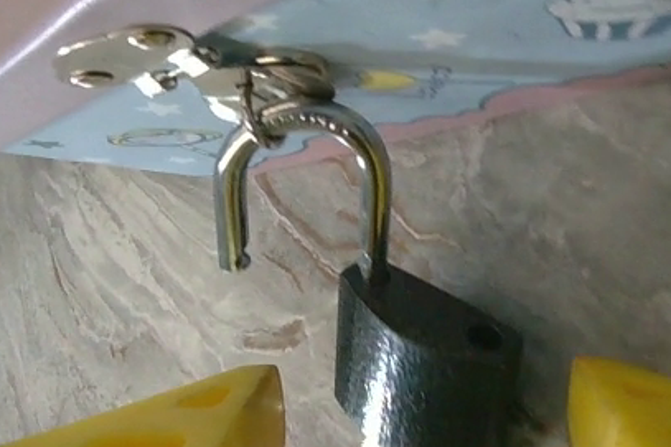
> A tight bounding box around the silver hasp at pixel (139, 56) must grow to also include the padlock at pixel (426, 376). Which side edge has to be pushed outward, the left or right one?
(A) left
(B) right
B
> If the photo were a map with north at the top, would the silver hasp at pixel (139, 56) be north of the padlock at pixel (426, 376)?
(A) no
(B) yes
B
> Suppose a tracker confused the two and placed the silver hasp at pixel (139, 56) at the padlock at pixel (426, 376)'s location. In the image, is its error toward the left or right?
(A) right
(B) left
A
